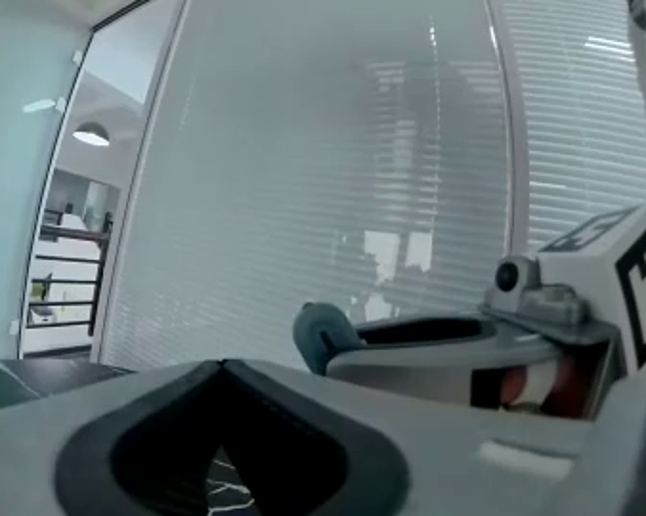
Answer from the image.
Query: How far is it from pixel (2, 10) over to pixel (440, 151)?
A) 2.096 m
B) 1.228 m
Result: A
Query: how about pixel (308, 146), is it farther than 0.5 m from the camera
A) No
B) Yes
Result: B
Query: Checking: how far is pixel (383, 54) from my camera right now?
A) 0.312 m
B) 1.409 m
C) 0.663 m
Result: C
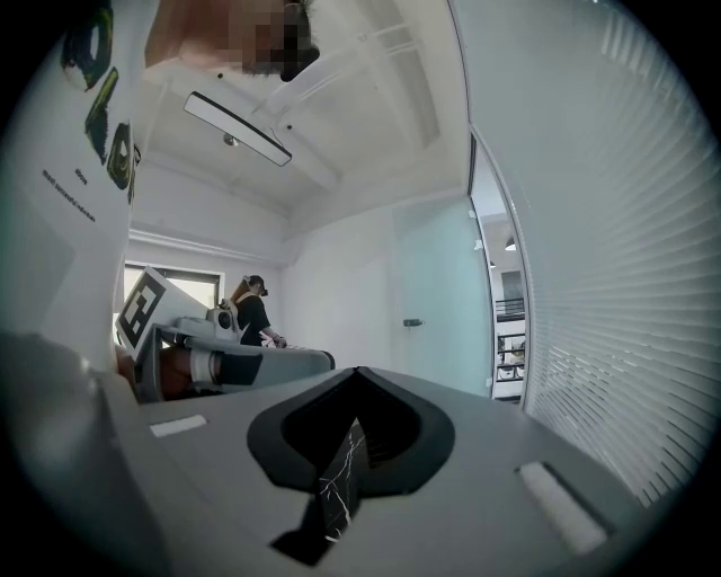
Query: How far is it from pixel (483, 348) over to pixel (385, 129)?
A) 3.004 m
B) 1.668 m
C) 0.926 m
Result: A
Query: how about pixel (372, 305), is it farther than 1.2 m from the camera
A) Yes
B) No
Result: A
Query: Checking: how far is pixel (366, 273) from my camera right now?
A) 9.078 m
B) 1.023 m
C) 2.118 m
D) 4.385 m
Result: C
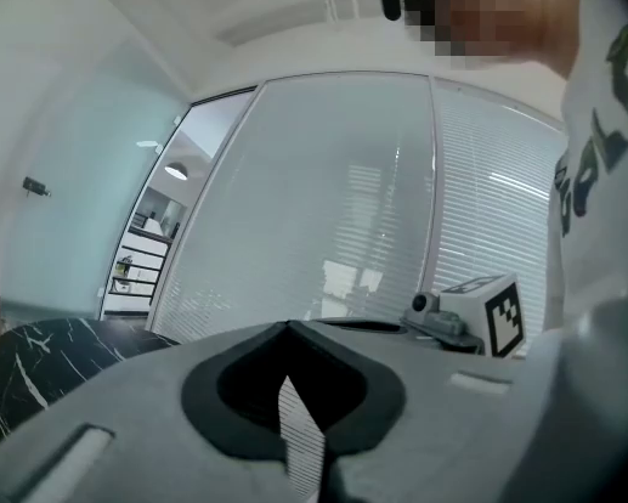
Query: How far is it from pixel (261, 216) over to pixel (131, 196)?
A) 4.298 m
B) 1.419 m
C) 2.470 m
Result: B
Query: how about pixel (131, 196), is it farther than 2 m from the camera
A) Yes
B) No
Result: B
Query: Checking: how far is pixel (255, 273) from my camera right now?
A) 0.714 m
B) 6.543 m
C) 3.126 m
D) 1.494 m
Result: A
